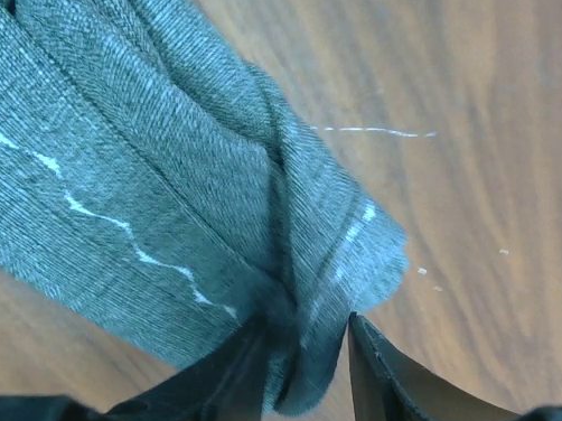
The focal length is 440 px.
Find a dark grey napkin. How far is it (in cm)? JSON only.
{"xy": [130, 168], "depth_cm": 11.3}
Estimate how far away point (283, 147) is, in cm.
12.2
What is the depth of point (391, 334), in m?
0.18
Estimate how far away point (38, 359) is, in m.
0.15
